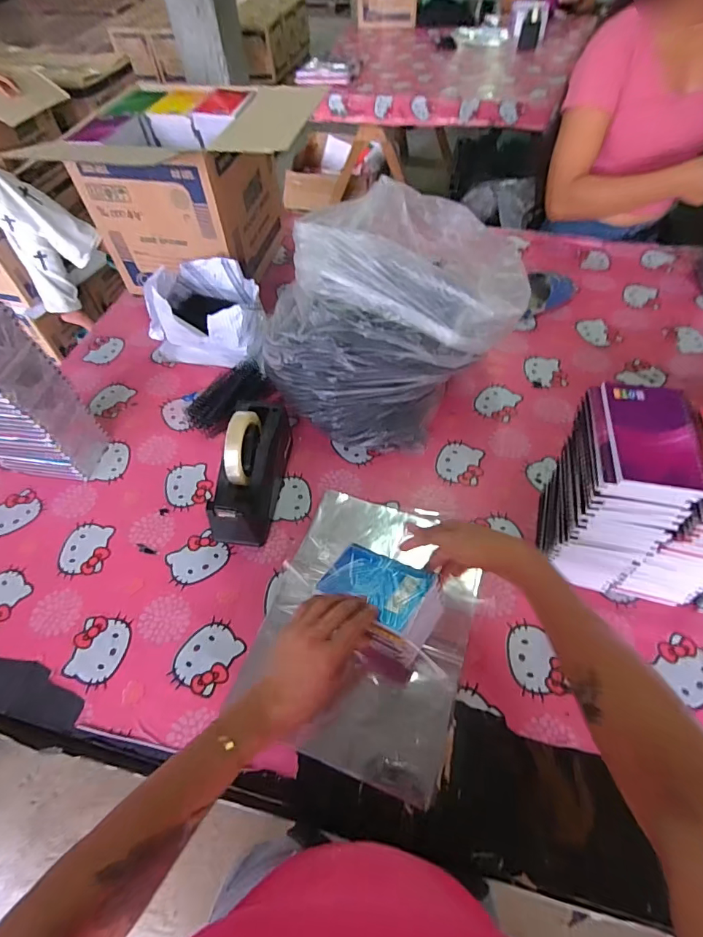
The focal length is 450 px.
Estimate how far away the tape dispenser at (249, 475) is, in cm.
65.7
